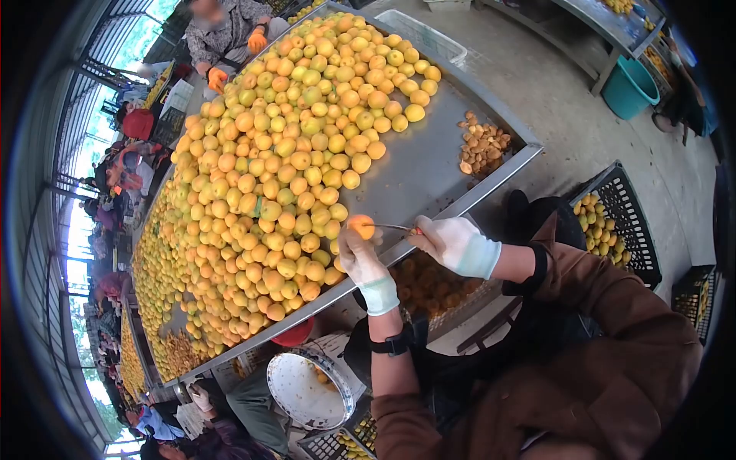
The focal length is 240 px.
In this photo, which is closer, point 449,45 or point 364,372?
point 364,372

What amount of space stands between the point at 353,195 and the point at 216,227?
0.35 meters

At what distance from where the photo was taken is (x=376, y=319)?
1.136 ft

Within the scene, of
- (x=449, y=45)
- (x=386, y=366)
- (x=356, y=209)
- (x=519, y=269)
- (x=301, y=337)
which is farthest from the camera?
(x=301, y=337)

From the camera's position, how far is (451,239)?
1.024 feet

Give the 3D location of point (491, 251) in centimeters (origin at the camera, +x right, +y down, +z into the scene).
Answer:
(16.8, 4.6, 30.3)

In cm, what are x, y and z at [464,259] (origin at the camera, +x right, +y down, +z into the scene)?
(12.6, 5.6, 30.6)

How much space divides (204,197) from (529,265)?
668 mm

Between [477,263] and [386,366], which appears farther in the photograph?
[386,366]

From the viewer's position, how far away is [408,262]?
0.75m

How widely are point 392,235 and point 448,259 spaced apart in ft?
0.59

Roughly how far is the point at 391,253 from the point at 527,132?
1.249 ft

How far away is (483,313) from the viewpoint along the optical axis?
0.74 metres

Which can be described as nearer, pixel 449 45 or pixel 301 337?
pixel 449 45

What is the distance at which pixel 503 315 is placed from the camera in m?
0.69

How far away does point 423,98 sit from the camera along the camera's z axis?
48.4 cm

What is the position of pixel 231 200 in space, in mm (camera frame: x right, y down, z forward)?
(-320, -42, 462)

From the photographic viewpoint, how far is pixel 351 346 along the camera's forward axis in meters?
0.42

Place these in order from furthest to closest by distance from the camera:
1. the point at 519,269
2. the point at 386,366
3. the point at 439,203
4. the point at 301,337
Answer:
the point at 301,337 → the point at 439,203 → the point at 386,366 → the point at 519,269

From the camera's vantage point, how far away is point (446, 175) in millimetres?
473

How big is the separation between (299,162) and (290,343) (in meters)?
0.77

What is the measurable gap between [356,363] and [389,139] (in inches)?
19.41

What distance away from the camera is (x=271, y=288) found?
17.65 inches
